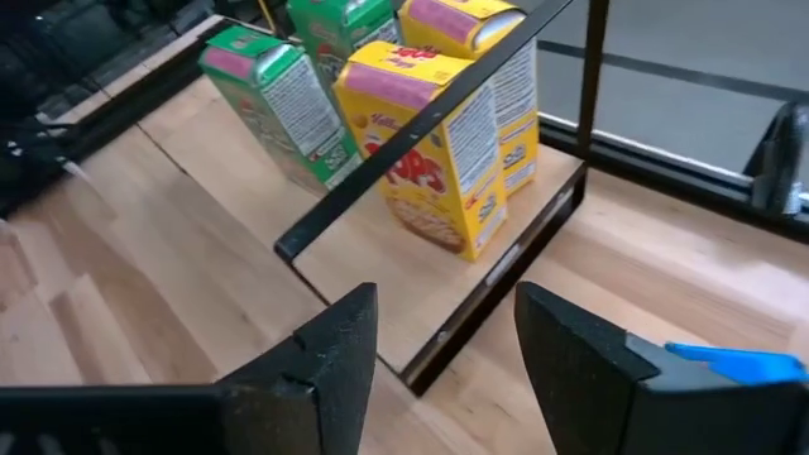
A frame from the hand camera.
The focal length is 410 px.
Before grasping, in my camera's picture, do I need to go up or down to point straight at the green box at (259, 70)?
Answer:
up
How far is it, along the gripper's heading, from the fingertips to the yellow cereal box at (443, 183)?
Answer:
115 mm
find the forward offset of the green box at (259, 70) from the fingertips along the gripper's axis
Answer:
159 mm
